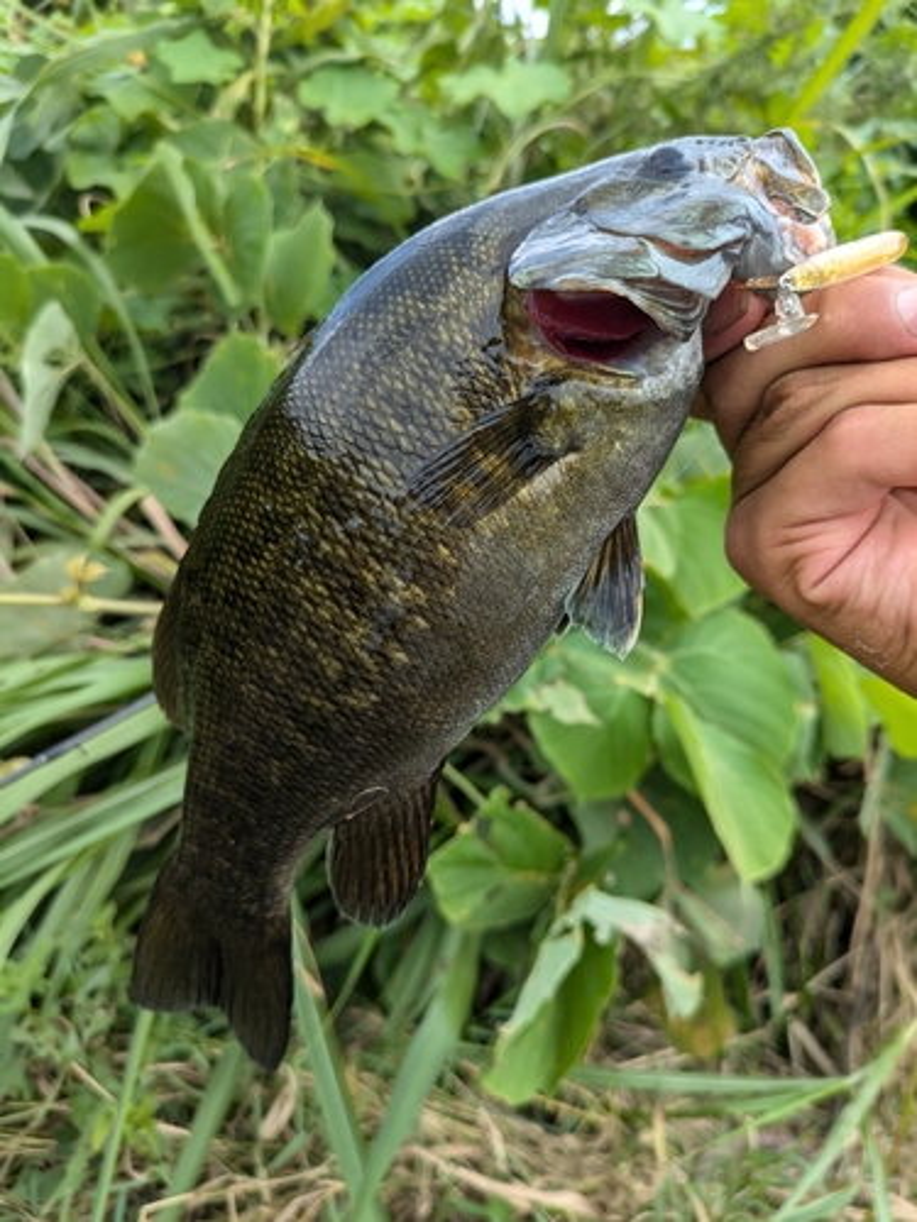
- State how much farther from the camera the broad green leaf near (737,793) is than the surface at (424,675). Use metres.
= 0.174
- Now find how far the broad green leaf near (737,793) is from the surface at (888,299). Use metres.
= 0.255
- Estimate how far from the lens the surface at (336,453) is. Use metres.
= 0.468
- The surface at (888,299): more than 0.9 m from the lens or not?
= No.
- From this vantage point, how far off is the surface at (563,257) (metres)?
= 0.444
